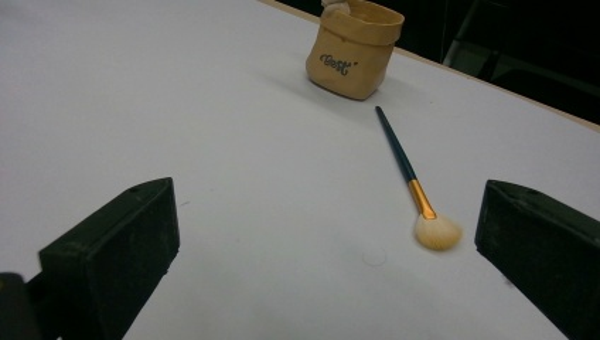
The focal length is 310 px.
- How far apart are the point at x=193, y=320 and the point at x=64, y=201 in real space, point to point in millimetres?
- My estimate is 107mm.
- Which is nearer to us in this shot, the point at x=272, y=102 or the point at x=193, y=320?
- Looks like the point at x=193, y=320.
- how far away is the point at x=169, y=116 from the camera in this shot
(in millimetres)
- Around 250mm.
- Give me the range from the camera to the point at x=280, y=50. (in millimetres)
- Roughly 389mm from the viewpoint.
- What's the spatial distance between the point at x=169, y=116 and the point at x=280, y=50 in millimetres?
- Around 194mm.
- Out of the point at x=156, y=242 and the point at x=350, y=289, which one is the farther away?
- The farther one is the point at x=350, y=289.
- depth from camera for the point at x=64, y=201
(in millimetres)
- 175mm from the camera.
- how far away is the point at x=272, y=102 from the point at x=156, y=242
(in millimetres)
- Estimated: 228mm.
